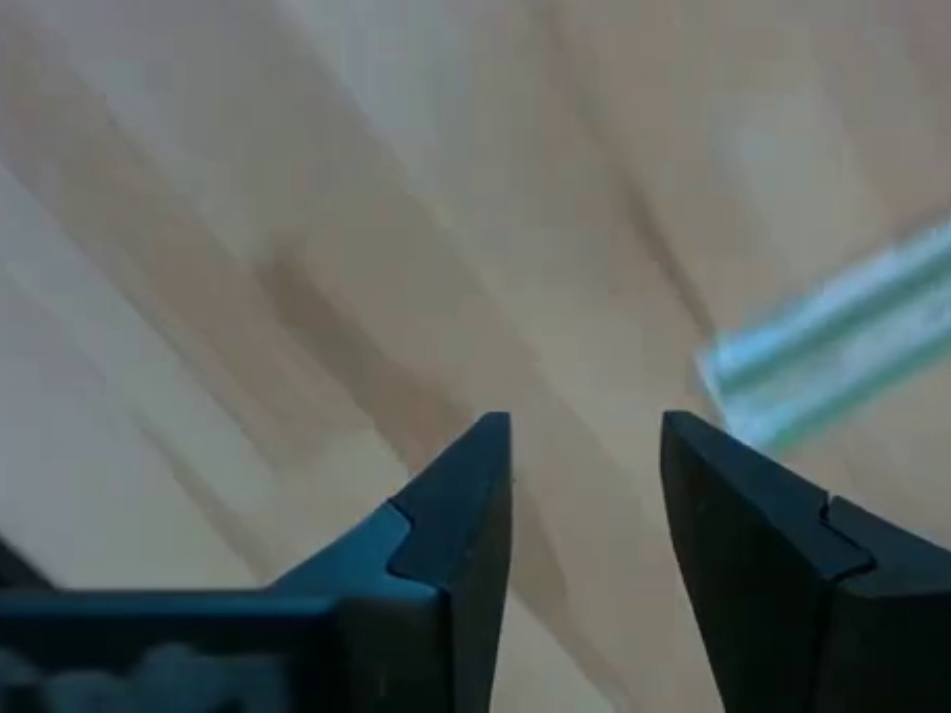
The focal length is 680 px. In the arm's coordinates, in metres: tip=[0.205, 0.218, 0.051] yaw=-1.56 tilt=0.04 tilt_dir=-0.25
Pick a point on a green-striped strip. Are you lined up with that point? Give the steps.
Green-striped strip: at (876, 318)
Where the gripper would land: (578, 329)
Offset right in the image ≈ 0.075 m
Offset up in the image ≈ 0.002 m
Image right, in the arm's axes = (cos(yaw), sin(yaw)) = (cos(-1.56), sin(-1.56)) = (0.011, -1.000)
Image up, in the arm's axes = (-sin(yaw), cos(yaw)) = (1.000, 0.011)
Move = offset right · image right + offset up · image up = 0.075 · (0.011, -1.000) + 0.002 · (1.000, 0.011) = (0.003, -0.075) m
Target = tip + move = (0.205, 0.218) + (0.003, -0.075) = (0.208, 0.143) m
Distance to move = √(0.003² + (-0.075)²) = 0.075 m
Lined up (within 0.02 m)? 0.075 ≥ 0.02, so no
